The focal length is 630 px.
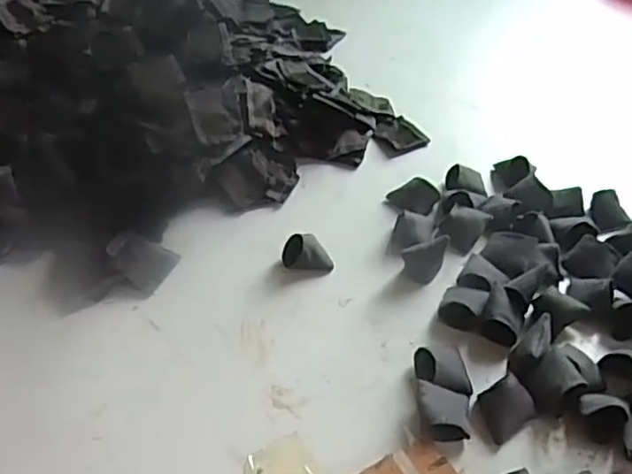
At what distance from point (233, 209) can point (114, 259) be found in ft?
0.41

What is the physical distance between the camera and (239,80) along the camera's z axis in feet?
2.02

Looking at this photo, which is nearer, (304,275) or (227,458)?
(227,458)

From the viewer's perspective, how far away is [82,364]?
19.01 inches

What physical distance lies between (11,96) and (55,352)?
0.28 m

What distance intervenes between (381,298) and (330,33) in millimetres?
443

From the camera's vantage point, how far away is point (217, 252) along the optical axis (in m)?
0.56

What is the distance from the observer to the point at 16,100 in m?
0.62

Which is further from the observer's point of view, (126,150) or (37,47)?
(37,47)

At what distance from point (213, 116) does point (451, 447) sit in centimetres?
34.8

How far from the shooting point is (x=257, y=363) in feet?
1.58

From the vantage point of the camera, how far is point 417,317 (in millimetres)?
517

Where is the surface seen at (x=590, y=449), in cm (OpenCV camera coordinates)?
(19.0, 14.7, 43.7)

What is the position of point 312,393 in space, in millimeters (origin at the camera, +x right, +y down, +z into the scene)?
(-2, 116, 466)

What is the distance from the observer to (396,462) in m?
0.42

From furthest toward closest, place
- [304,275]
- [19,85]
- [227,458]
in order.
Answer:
[19,85] → [304,275] → [227,458]

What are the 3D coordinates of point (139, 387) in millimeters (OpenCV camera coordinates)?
(-132, 113, 471)

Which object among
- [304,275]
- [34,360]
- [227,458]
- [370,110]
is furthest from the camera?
[370,110]

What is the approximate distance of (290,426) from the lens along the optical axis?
0.45m

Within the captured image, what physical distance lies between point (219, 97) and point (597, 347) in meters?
0.39

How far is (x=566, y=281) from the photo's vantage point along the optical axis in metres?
0.54

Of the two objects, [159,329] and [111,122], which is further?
[111,122]

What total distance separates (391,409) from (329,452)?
5.7 cm
